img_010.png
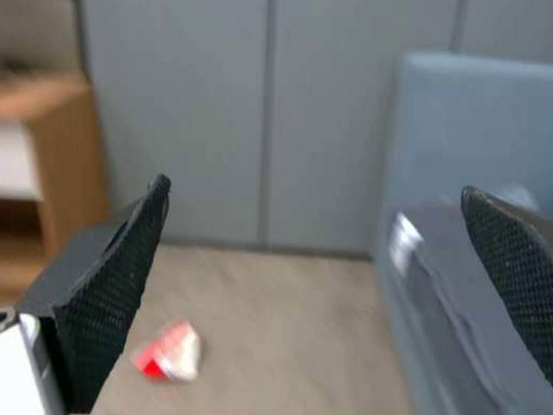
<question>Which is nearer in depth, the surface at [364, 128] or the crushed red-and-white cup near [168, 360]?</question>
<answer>the crushed red-and-white cup near [168, 360]</answer>
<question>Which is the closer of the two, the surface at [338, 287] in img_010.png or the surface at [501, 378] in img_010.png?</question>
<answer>the surface at [501, 378] in img_010.png</answer>
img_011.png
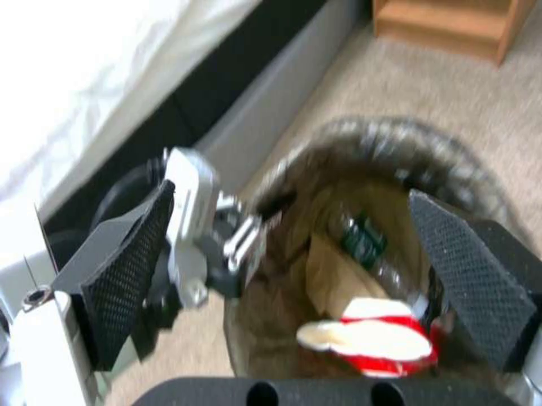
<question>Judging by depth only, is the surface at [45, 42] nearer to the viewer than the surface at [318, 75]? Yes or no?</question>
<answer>yes</answer>
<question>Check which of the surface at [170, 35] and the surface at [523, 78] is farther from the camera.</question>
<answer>the surface at [523, 78]</answer>
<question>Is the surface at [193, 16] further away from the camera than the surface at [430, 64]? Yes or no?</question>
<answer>no</answer>
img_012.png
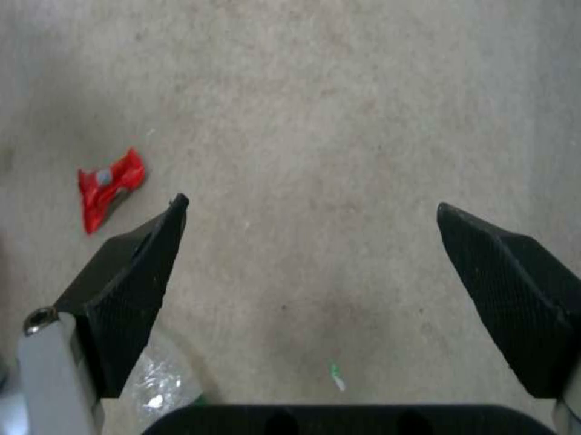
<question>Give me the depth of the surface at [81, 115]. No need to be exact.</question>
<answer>~33 centimetres</answer>
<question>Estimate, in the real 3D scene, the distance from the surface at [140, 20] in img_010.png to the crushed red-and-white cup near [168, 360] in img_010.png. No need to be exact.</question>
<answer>~72 centimetres</answer>
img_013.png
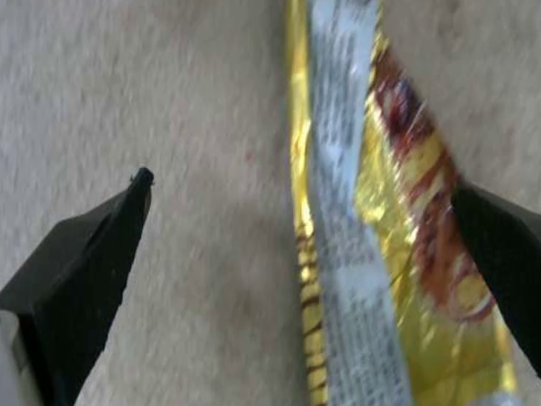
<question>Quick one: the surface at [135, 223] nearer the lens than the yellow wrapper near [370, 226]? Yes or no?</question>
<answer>yes</answer>
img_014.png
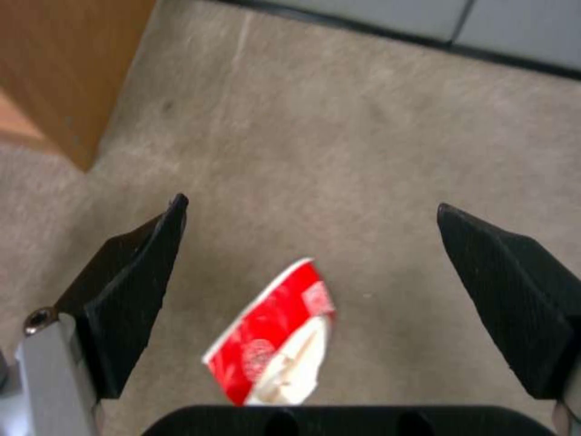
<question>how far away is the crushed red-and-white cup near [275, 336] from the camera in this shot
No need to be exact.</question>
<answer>~35 centimetres</answer>
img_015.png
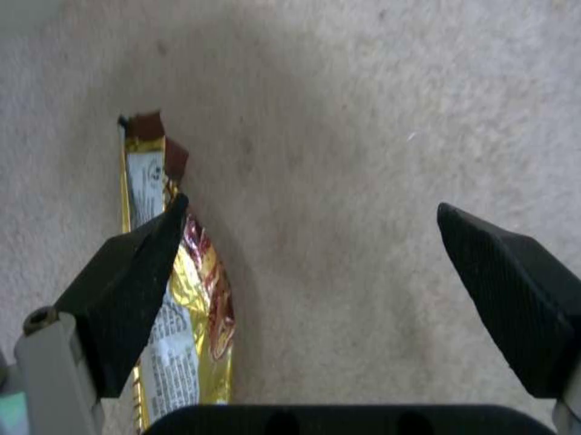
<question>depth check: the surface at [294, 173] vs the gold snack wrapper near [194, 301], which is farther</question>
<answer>the surface at [294, 173]</answer>
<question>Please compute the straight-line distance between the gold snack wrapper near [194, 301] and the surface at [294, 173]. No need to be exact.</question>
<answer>~10 centimetres</answer>
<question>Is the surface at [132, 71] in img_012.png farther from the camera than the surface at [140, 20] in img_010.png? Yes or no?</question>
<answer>no</answer>
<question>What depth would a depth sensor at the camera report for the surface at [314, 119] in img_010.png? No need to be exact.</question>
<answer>~109 centimetres</answer>
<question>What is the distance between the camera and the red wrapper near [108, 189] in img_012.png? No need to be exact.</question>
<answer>~31 centimetres</answer>
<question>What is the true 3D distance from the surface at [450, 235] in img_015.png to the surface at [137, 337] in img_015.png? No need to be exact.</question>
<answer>~11 centimetres</answer>
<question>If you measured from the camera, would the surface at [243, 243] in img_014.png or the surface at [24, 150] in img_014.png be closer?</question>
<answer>the surface at [243, 243] in img_014.png</answer>
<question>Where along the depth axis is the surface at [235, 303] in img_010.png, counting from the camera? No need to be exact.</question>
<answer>~102 centimetres</answer>
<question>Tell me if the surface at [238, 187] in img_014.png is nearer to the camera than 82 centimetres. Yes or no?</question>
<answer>yes</answer>
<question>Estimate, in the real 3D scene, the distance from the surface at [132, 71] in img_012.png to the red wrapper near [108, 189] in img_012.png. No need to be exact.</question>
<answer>~11 centimetres</answer>
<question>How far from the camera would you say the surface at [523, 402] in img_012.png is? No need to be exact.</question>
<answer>~30 centimetres</answer>
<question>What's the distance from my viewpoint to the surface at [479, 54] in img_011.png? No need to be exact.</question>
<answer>~77 centimetres</answer>
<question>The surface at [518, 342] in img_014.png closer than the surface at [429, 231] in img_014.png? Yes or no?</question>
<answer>yes</answer>
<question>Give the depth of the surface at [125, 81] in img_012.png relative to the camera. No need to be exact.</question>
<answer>~34 centimetres</answer>
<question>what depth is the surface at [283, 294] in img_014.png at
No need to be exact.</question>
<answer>~36 centimetres</answer>
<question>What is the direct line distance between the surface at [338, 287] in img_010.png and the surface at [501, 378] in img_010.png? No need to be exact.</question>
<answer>~65 centimetres</answer>
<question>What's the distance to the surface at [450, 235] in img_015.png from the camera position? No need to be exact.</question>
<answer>~11 centimetres</answer>
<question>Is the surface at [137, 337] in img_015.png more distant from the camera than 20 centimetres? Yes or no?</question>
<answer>no</answer>
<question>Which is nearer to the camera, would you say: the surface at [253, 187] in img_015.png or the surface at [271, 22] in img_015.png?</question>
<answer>the surface at [253, 187] in img_015.png</answer>
